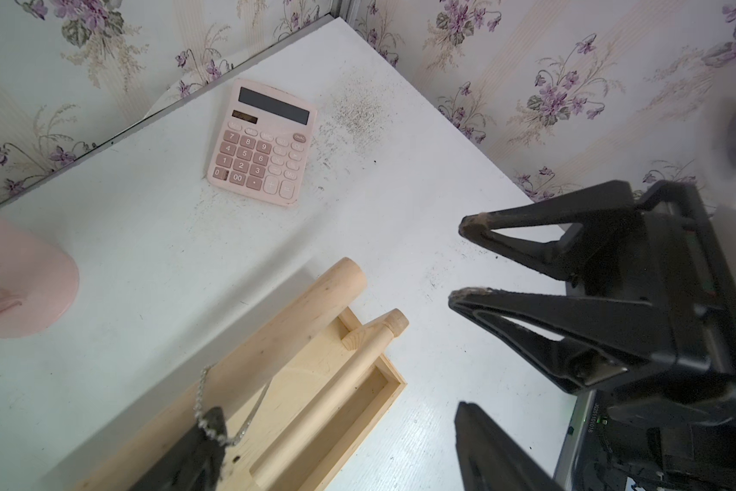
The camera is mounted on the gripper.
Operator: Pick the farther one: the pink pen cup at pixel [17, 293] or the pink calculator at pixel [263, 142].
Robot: pink calculator
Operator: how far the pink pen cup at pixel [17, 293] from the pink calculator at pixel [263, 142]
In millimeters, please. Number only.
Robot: 283
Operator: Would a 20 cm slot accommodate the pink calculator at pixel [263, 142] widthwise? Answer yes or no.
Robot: Yes
